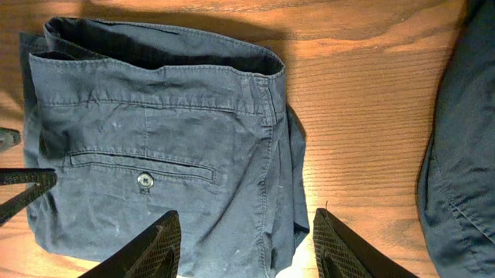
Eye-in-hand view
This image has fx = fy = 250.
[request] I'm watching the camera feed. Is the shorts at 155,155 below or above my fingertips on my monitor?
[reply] above
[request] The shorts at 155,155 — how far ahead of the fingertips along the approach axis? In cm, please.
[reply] about 13 centimeters
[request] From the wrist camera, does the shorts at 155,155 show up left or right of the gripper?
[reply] left
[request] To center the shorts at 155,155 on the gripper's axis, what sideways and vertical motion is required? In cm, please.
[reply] 8 centimeters left and 4 centimeters down
